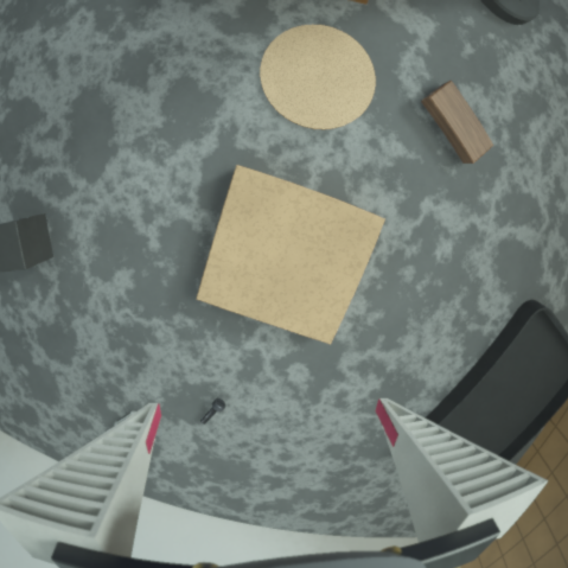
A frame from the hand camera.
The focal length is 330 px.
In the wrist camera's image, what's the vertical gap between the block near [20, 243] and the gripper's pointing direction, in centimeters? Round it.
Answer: up 3cm
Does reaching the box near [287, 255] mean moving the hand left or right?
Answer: right
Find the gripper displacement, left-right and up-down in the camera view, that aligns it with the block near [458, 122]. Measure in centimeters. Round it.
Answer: right 18cm, up 14cm
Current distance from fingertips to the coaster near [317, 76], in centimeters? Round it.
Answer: around 27cm
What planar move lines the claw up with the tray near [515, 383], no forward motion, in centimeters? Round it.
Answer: right 35cm, down 14cm
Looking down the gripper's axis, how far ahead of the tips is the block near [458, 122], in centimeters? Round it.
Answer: around 16cm
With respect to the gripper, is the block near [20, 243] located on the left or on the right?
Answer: left
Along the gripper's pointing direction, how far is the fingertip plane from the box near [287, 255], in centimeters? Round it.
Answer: around 17cm
